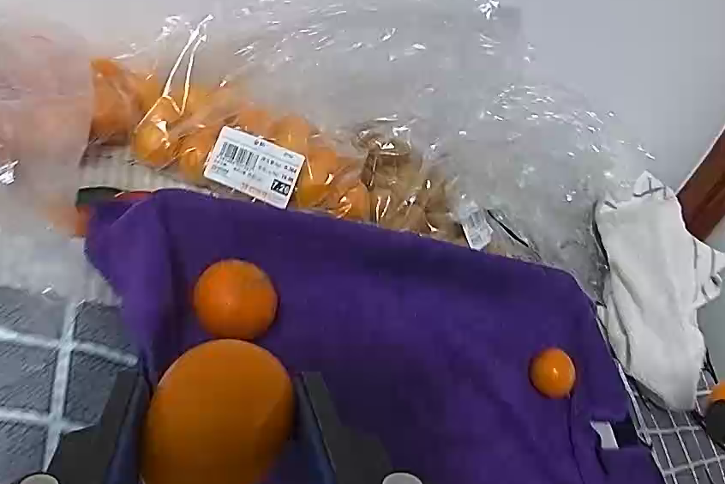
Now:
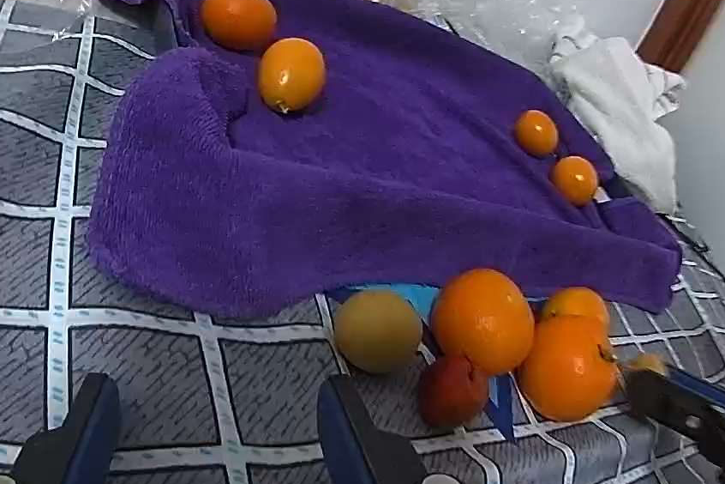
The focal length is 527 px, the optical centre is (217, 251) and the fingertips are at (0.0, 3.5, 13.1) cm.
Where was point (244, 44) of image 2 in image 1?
[240, 333]
